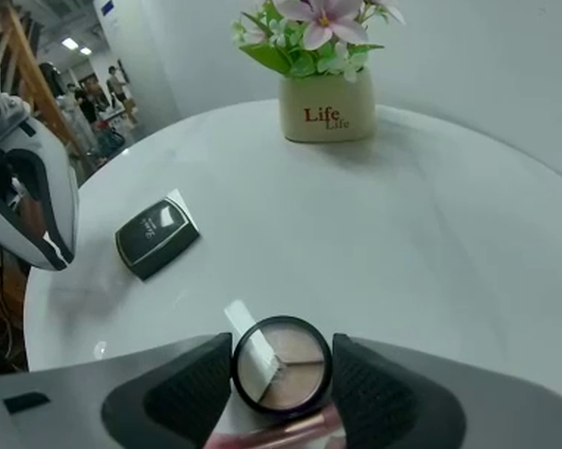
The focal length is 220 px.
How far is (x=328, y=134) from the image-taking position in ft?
0.816

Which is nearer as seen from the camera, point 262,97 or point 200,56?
point 262,97

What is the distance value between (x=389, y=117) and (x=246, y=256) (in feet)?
0.950

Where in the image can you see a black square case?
[156, 236]

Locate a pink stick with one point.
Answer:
(264,439)

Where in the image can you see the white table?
(506, 245)

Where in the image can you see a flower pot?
[328,112]

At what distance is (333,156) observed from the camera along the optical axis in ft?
0.781

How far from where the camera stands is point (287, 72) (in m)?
0.211

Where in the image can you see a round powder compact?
(286, 371)

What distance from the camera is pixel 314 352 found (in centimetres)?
9.5

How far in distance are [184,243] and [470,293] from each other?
21.2 cm

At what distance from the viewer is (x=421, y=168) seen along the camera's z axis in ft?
0.659

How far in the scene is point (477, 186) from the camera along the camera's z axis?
0.562 feet

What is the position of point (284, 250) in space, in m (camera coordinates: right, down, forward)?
(0.003, 0.020, 0.163)

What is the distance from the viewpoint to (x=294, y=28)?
0.473 feet

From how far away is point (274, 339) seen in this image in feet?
0.329

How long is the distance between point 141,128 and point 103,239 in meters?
3.595

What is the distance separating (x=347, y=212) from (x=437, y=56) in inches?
11.11

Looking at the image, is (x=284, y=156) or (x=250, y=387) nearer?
(x=250, y=387)

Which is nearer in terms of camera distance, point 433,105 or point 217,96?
point 433,105

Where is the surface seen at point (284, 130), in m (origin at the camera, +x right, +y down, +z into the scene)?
(0.004, -0.123, 0.277)
